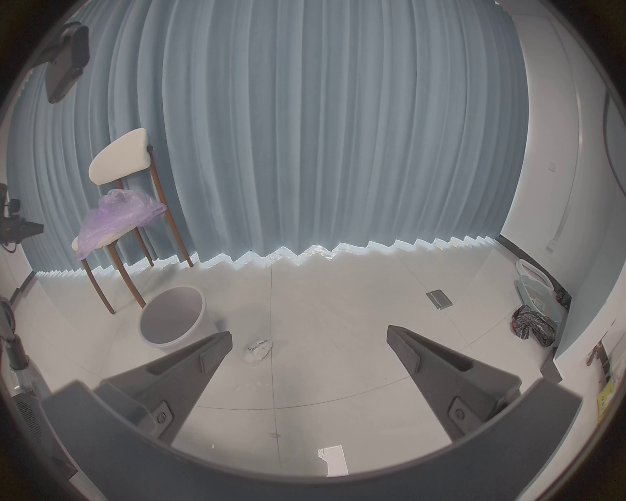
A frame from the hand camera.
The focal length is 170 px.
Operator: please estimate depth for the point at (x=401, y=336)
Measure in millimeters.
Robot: That's 81 millimeters.
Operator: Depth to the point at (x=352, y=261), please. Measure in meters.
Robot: Estimated at 0.939 meters.
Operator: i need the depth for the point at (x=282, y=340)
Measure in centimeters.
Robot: 56.6 centimeters or so.
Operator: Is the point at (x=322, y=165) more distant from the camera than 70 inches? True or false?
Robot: False.
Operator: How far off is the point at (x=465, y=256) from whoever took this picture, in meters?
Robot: The camera is 0.943 meters from the point at (x=465, y=256).
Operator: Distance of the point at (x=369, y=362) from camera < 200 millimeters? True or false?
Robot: False.
